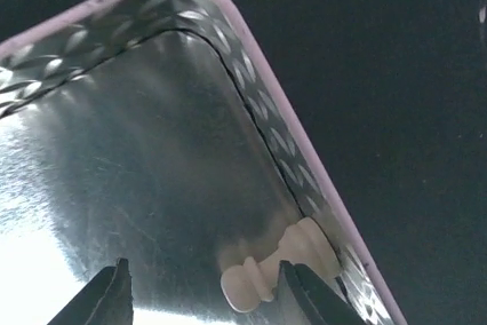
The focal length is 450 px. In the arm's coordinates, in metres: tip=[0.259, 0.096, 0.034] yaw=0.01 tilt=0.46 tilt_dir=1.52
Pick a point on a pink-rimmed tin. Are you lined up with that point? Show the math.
Pink-rimmed tin: at (2, 81)
Going straight down, the gripper lands at: (201, 256)
Offset right in the picture ≈ -0.046 m
Offset up in the picture ≈ 0.045 m
Picture right, in the arm's axes = (cos(yaw), sin(yaw)) = (cos(0.01), sin(0.01)) = (1.000, 0.010)
Picture up, in the arm's axes = (-sin(yaw), cos(yaw)) = (-0.010, 1.000)
Move = offset right * picture right + offset up * picture up = -0.046 * (1.000, 0.010) + 0.045 * (-0.010, 1.000) = (-0.046, 0.045) m
Goal = tip + move = (0.259, 0.096) + (-0.046, 0.045) = (0.213, 0.141) m
Length of the move = sqrt((-0.046)^2 + 0.045^2) = 0.064 m
Lined up (within 0.02 m)? 0.064 >= 0.02, so no
